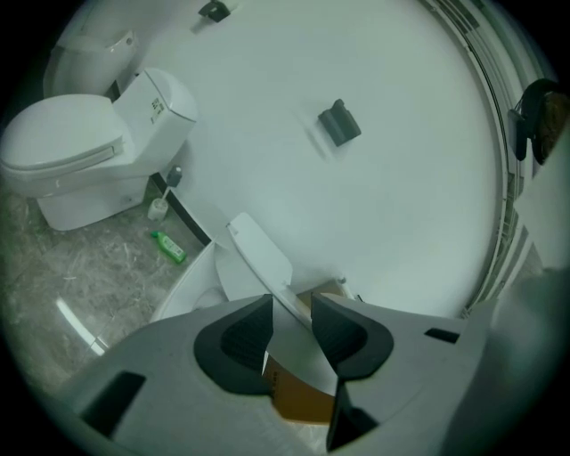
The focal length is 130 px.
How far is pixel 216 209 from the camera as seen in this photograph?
0.735 meters

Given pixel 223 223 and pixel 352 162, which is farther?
pixel 223 223

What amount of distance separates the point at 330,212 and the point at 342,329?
67.0 centimetres

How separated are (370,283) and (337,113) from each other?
3.620 feet

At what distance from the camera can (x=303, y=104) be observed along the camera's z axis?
47.3 centimetres

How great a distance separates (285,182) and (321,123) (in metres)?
0.326

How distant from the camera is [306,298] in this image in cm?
89.1

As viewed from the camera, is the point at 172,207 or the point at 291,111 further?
the point at 172,207

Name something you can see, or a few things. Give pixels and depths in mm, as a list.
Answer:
- bowl (191,288): 267 mm
- green bottle (167,247): 591 mm

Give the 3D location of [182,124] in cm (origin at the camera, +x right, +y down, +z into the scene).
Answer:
(-40.2, -39.8, 34.6)

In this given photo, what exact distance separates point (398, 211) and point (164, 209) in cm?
135.6

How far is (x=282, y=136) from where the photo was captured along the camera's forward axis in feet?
1.792

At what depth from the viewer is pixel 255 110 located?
496mm

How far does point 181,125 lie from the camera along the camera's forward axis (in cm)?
34.6

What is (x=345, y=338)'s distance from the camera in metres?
0.061

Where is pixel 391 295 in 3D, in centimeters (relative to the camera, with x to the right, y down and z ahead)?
(91.6, 58.9, 96.2)

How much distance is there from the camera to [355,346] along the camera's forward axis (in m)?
0.053

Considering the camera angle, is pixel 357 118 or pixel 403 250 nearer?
pixel 357 118
